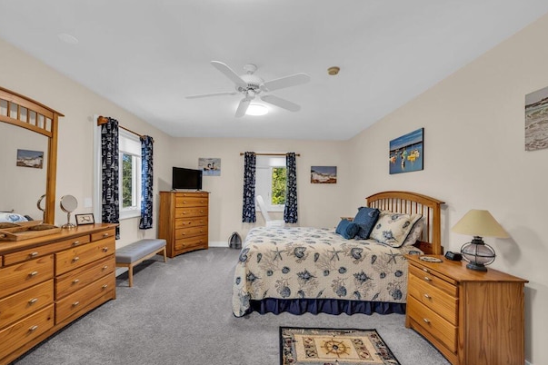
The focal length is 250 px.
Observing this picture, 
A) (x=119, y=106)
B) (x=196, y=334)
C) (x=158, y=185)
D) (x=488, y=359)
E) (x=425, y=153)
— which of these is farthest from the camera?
(x=158, y=185)

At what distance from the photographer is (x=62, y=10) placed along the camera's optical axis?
175 centimetres

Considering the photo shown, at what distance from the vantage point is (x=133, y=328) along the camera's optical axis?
2312 millimetres

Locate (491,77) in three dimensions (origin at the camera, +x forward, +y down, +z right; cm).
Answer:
(221, -89, 185)

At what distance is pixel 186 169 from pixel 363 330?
14.5 feet

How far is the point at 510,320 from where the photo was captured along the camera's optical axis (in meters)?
1.77

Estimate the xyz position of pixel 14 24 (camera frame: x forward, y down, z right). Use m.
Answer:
(1.90, -1.21, -1.98)

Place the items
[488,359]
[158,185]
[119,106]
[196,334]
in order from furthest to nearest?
[158,185]
[119,106]
[196,334]
[488,359]

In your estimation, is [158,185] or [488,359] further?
[158,185]

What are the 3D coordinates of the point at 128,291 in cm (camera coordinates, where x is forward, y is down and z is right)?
(313, 139, -185)

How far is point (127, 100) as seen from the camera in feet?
11.4

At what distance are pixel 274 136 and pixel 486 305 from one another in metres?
4.56

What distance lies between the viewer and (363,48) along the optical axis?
7.19ft

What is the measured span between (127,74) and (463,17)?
305 centimetres

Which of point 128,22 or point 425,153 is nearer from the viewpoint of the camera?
point 128,22

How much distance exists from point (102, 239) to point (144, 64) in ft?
6.31

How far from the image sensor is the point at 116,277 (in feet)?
12.1

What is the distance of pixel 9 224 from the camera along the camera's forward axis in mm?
2091

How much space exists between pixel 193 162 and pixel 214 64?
413cm

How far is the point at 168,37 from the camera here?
204cm

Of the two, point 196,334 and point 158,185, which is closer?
point 196,334

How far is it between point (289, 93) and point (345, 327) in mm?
2670

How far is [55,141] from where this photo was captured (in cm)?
261
